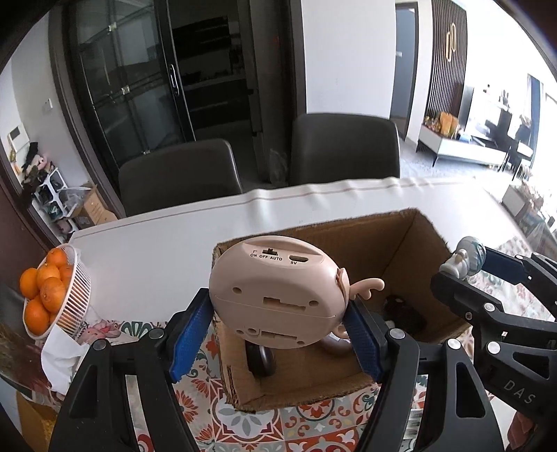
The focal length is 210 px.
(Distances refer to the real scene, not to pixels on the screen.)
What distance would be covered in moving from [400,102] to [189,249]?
4001 mm

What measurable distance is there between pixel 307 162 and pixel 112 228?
617mm

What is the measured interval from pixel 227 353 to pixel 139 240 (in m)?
0.413

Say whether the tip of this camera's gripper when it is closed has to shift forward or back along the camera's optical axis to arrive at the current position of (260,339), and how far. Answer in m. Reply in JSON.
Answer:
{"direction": "back", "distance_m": 0.028}

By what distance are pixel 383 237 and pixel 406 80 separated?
394.3 cm

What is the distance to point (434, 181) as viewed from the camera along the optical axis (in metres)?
0.506

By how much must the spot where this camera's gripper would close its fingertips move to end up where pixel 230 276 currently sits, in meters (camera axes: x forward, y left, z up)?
(-0.043, 0.019, 0.018)

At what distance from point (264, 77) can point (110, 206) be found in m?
1.512

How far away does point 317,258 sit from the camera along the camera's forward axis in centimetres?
9.0

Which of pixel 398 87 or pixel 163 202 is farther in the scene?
pixel 398 87

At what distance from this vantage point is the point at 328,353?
0.251m

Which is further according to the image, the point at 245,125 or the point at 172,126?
the point at 245,125

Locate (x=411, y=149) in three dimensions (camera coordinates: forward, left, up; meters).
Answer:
(2.222, -1.762, 1.139)

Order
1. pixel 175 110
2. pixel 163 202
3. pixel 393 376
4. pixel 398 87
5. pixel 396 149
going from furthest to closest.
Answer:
pixel 398 87
pixel 175 110
pixel 396 149
pixel 163 202
pixel 393 376

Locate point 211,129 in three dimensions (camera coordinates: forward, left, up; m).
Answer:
(2.796, 0.956, 1.590)

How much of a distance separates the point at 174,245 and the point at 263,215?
0.198 metres

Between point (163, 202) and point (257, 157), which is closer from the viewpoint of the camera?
point (163, 202)

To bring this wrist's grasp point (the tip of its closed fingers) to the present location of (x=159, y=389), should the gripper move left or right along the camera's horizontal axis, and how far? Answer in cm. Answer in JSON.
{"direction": "left", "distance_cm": 3.5}

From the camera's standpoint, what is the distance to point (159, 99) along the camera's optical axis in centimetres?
97.2

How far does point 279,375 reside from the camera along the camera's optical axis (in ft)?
0.770

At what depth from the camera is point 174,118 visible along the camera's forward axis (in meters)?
1.097

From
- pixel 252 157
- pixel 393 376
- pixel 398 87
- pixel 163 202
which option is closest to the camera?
pixel 393 376

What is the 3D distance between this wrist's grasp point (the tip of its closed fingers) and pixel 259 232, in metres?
0.292

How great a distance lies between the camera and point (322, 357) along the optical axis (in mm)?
248

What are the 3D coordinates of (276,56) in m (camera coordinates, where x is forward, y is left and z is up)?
(0.982, 0.000, 1.125)

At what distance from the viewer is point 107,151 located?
110.4 centimetres

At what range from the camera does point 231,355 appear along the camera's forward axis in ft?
0.501
